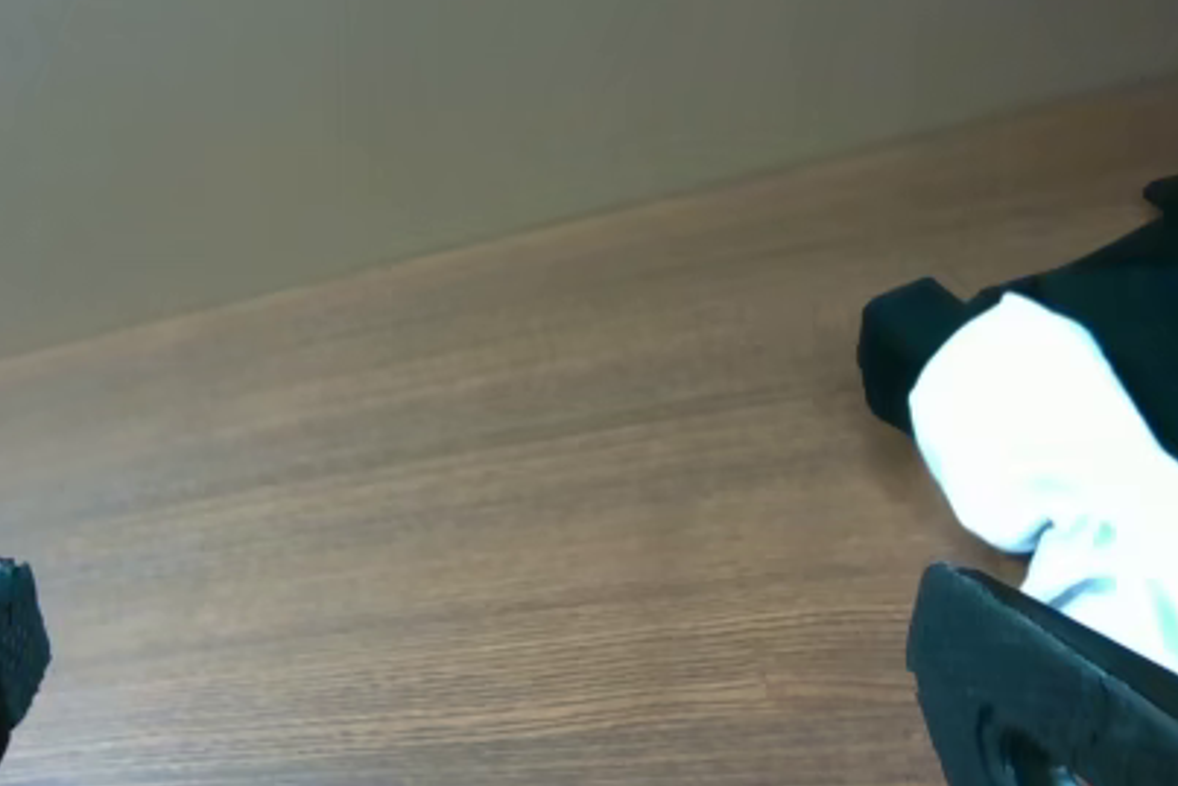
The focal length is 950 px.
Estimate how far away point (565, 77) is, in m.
0.584
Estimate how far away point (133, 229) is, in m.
0.675
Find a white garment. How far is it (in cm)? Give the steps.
Position in the image: (1065, 486)
Edge pixels: (1029, 568), (1175, 460)
Size in pixels = √((1175 - 1029)² + (568 - 460)²) = 182 px
Actual size ≈ 5.3 cm
Distance = focal length · actual size / size in pixels = 950 · 5.3 / 182 = 27.7 cm
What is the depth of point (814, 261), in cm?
49.5
